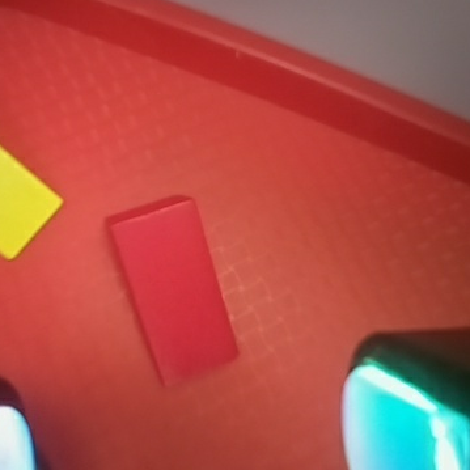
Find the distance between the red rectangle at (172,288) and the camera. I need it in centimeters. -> Somewhere near 14.3 centimeters.
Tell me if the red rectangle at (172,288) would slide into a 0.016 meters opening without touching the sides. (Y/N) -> N
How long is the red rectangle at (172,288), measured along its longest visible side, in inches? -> I'd put the red rectangle at (172,288) at 2.3 inches.
